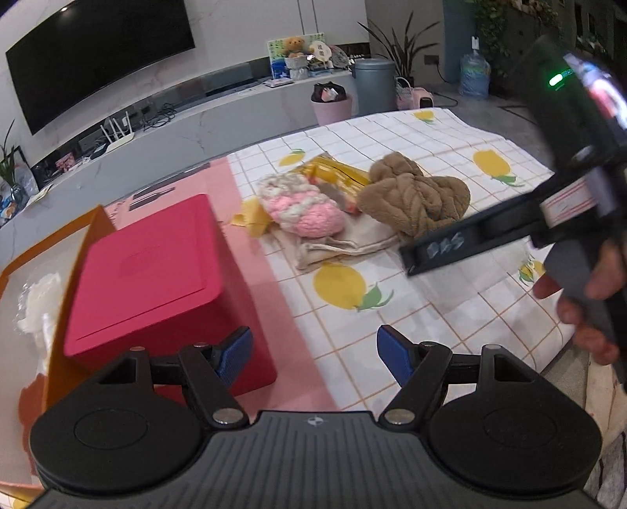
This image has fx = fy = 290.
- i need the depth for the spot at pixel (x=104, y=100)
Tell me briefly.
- The camera is 1.22 meters from the spot at pixel (x=104, y=100).
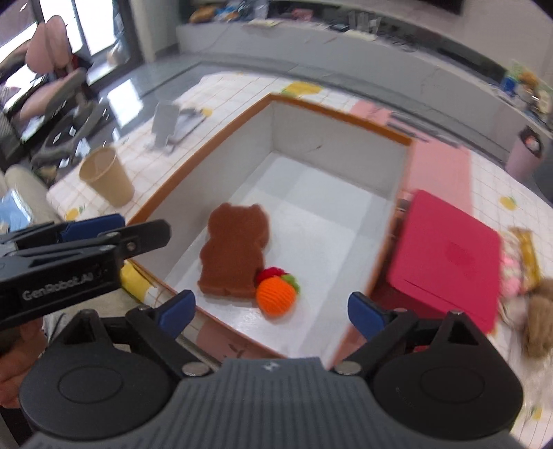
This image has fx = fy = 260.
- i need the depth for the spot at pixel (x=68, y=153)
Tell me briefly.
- The camera is 1.06 meters from the spot at pixel (x=68, y=153).
